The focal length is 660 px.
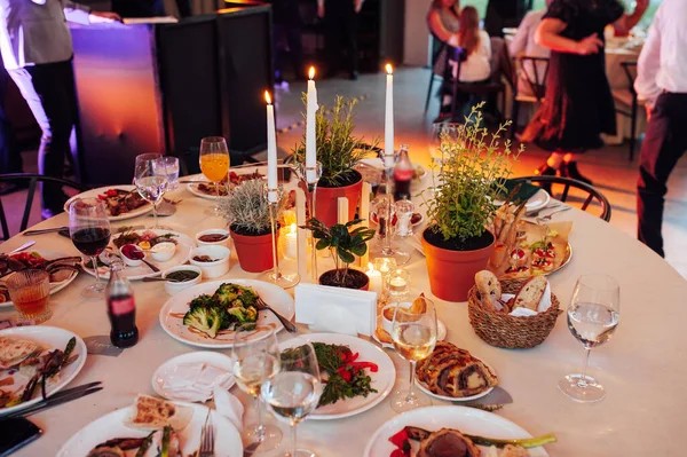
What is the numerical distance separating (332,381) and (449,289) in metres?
0.47

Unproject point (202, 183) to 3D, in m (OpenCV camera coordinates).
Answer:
(-0.52, -0.16, 2.44)

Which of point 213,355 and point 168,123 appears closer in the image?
point 213,355

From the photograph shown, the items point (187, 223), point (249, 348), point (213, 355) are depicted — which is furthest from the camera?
point (187, 223)

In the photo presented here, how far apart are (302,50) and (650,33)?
5761 mm

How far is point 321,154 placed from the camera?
1.87m

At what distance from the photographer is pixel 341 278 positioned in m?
1.60

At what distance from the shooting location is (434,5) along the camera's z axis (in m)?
5.89

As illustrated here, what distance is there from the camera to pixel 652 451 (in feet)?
3.82

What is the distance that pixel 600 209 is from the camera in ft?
14.5

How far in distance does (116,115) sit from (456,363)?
143 inches

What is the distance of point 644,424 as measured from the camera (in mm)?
1233

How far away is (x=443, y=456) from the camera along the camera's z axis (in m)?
1.09

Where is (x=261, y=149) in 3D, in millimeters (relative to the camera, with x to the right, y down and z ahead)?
(-673, -649, 5430)

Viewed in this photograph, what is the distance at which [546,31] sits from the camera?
4078mm

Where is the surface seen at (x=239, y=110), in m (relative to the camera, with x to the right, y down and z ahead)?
(-0.80, -0.91, 5.09)

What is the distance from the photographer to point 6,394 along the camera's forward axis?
50.7 inches

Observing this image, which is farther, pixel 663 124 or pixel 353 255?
pixel 663 124

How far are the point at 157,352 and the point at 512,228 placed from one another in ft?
3.06

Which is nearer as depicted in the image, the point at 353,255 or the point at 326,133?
the point at 353,255

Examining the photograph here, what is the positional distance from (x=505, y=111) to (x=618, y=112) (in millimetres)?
1004

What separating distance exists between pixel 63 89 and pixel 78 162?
0.83 meters

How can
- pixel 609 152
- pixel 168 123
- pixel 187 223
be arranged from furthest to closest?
1. pixel 609 152
2. pixel 168 123
3. pixel 187 223
